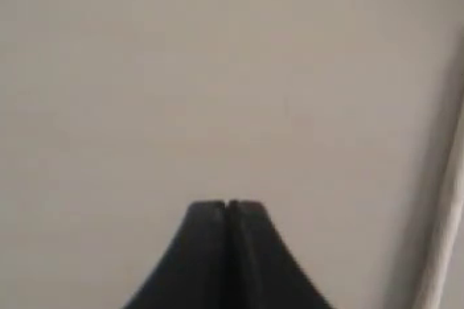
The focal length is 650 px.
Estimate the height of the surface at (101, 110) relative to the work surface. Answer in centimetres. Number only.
0.0

